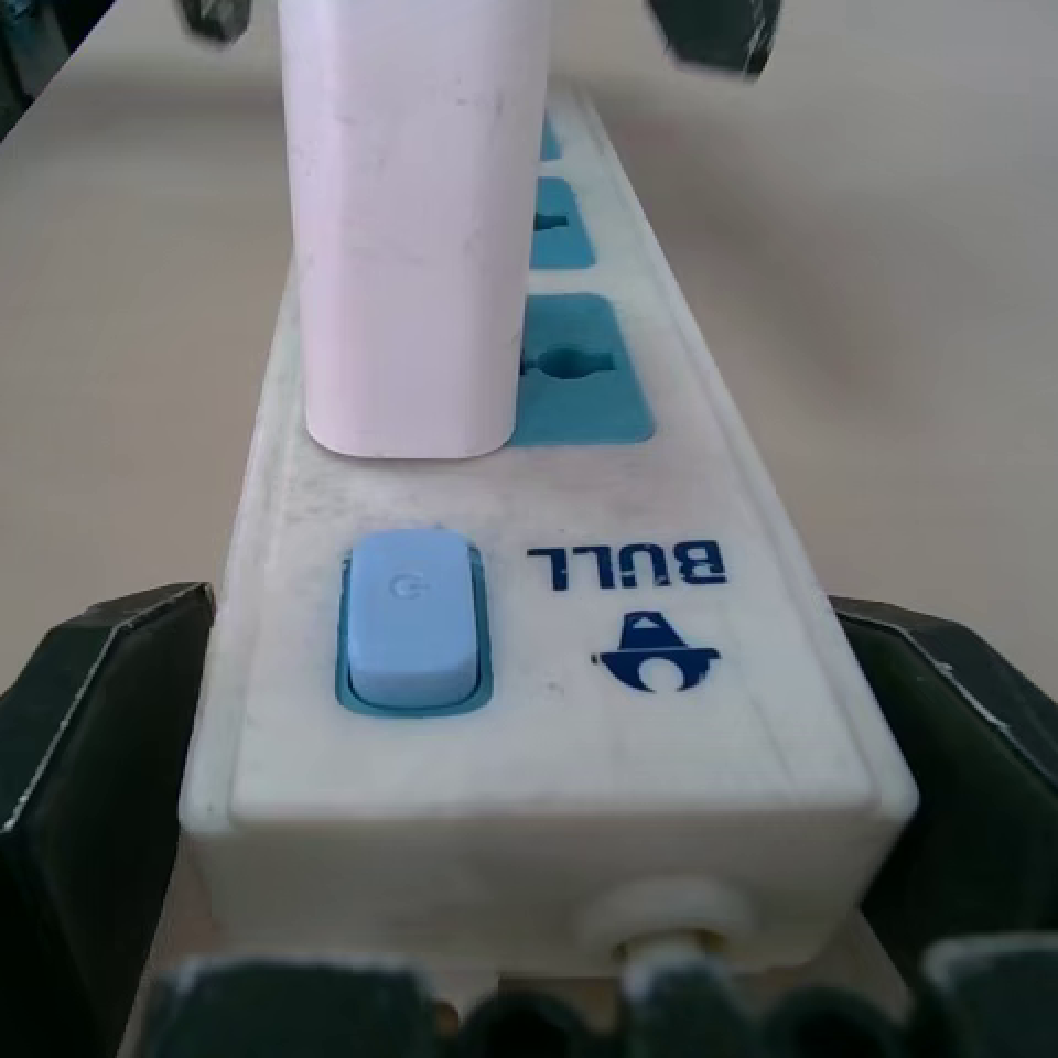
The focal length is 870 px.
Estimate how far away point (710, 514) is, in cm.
8.5
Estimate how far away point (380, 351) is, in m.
0.083
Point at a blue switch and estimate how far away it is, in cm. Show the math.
Location: (415, 622)
Opposite edges: (347, 619), (477, 619)
Span in the image = 477 - 347 = 130 px
True span: about 1.1 cm
Depth = focal length * true span / span in the image = 870 * 1.1 / 130 = 7.4 cm
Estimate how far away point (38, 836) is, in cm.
5.8
